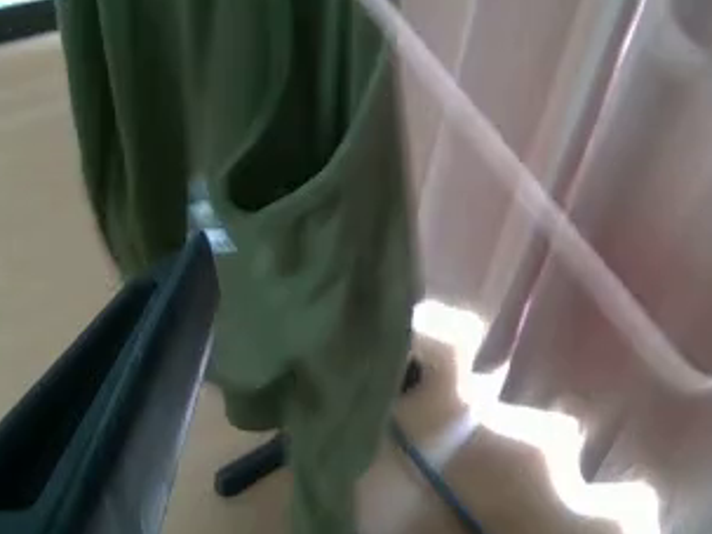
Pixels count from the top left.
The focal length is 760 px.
Relative to the camera, pixel (520, 90) sits at a depth of 91.7 centimeters.
Along the camera's viewing axis, pixel (461, 346) is 125.5 centimeters out.
Out of pixel (464, 530) and pixel (684, 379), closest to the camera is pixel (684, 379).
Straight-line distance, pixel (372, 514) to pixel (485, 250): 42.2 centimeters.
